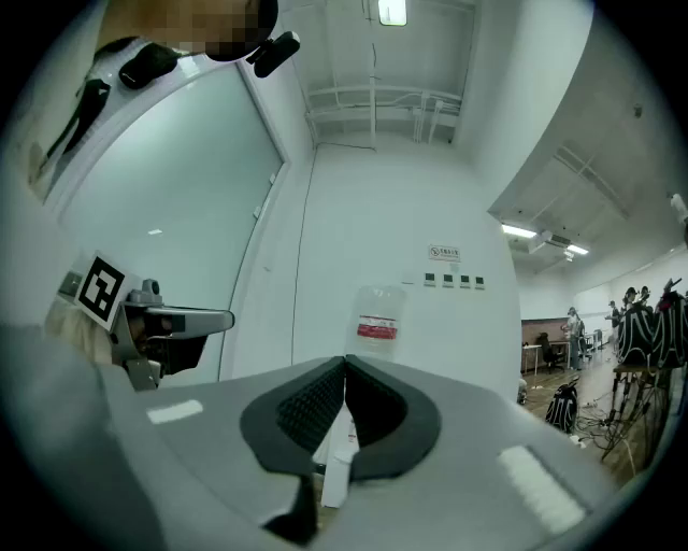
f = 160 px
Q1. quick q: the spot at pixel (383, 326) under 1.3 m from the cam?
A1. Yes

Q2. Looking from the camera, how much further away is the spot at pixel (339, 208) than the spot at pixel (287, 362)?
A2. 0.360 m

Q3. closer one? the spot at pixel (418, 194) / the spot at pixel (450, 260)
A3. The spot at pixel (450, 260)

